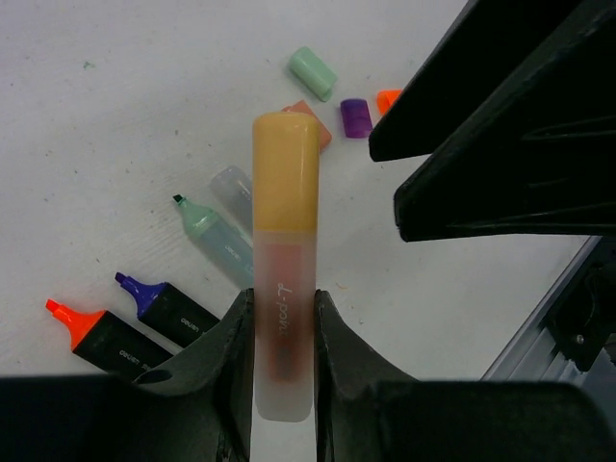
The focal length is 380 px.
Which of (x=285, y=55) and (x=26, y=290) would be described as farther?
(x=285, y=55)

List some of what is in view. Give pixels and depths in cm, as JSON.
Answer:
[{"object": "pale pen", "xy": [284, 370], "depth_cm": 14.1}, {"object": "bench", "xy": [107, 126], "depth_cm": 24.5}]

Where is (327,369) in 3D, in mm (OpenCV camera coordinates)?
(3, 29, 80)

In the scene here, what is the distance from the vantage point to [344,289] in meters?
0.295

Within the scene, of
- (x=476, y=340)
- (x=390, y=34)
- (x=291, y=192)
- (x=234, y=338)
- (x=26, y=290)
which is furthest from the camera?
(x=390, y=34)

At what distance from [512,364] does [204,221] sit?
1.016 ft

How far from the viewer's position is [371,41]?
361 millimetres

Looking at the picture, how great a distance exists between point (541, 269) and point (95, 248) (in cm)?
41.8

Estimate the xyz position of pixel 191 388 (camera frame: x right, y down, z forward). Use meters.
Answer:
(-0.020, 0.025, 0.061)

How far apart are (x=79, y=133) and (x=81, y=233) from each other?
6.5 cm

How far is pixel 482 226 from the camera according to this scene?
95mm

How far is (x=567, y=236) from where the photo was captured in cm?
43.2

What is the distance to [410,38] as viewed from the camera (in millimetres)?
386

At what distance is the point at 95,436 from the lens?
33mm

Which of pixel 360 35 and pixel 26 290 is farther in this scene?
pixel 360 35

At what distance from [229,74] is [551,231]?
0.265m

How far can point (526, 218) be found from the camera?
9.2 cm

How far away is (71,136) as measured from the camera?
0.771 feet
